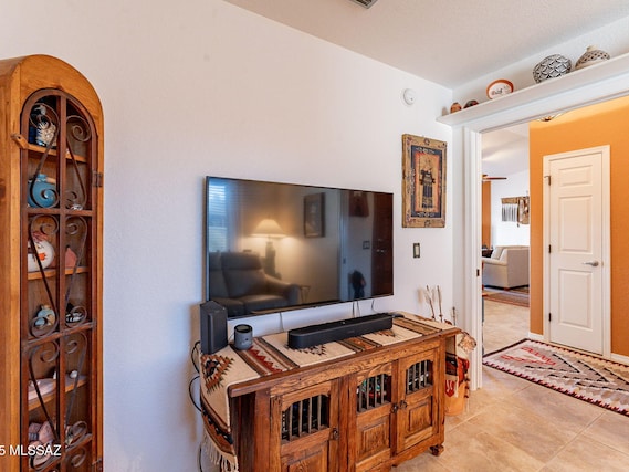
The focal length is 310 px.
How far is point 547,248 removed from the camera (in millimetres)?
3476

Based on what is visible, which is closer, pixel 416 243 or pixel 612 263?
pixel 416 243

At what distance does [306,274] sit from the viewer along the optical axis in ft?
5.53

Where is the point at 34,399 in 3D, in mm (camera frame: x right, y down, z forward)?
(-903, 529, 1017)

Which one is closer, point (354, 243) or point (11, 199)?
point (11, 199)

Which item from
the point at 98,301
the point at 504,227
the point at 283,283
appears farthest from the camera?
the point at 504,227

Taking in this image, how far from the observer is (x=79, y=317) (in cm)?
114

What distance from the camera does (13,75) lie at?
92 centimetres

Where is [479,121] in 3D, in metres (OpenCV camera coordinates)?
(1.27, -0.89, 2.38)

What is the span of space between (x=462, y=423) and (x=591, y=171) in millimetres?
2885

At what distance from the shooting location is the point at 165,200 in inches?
58.2

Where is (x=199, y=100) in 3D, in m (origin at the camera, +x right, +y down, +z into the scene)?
(-0.57, -0.68, 1.56)

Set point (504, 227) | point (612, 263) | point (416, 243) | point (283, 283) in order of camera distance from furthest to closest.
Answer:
point (504, 227) > point (612, 263) > point (416, 243) > point (283, 283)

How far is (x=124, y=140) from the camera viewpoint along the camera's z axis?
139cm

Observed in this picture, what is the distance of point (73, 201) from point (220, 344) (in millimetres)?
796

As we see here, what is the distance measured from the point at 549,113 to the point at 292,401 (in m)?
2.35

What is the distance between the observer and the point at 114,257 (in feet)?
4.50

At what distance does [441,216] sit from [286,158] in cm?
141

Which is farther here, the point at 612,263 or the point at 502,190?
the point at 502,190

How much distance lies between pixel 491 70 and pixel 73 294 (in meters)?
2.89

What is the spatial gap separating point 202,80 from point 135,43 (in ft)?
1.00

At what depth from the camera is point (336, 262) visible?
5.86ft

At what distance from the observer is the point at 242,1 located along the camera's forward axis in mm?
1608
